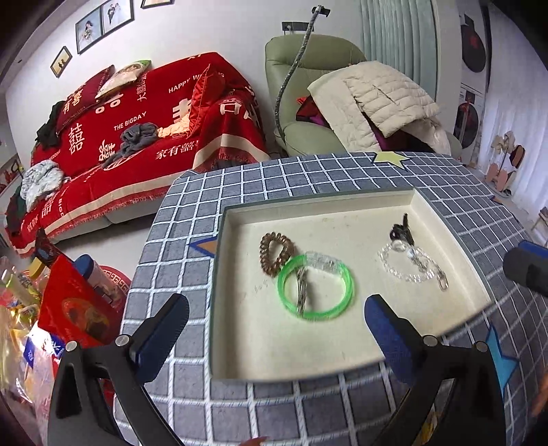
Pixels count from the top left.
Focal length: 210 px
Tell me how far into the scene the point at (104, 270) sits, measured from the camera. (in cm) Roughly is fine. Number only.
51
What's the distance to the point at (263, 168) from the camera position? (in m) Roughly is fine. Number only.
0.41
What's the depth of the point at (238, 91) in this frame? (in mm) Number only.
1158
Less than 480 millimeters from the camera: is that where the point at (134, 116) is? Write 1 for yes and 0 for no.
0
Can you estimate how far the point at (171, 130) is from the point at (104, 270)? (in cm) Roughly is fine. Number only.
98
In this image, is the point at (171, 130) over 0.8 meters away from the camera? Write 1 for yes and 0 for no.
1
